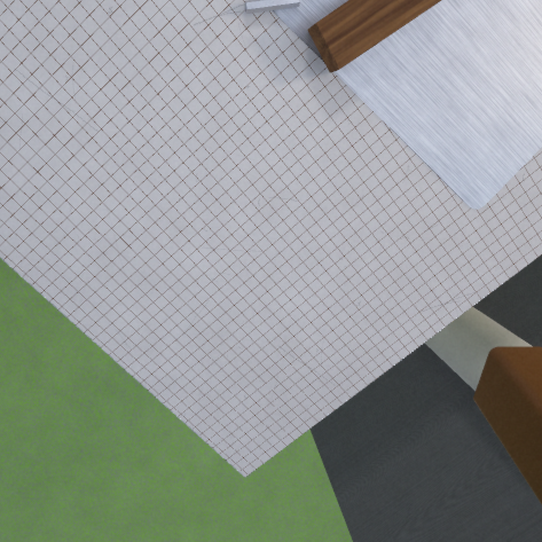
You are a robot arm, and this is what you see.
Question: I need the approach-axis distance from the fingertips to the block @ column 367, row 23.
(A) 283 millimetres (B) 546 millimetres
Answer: (A) 283 millimetres

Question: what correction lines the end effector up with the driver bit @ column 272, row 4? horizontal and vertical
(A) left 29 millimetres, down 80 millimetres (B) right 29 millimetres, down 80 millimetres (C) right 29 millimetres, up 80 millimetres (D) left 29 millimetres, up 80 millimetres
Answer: (C) right 29 millimetres, up 80 millimetres

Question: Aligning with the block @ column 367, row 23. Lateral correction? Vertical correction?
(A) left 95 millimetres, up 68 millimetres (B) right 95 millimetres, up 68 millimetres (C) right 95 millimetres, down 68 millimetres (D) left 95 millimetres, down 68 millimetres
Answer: (B) right 95 millimetres, up 68 millimetres

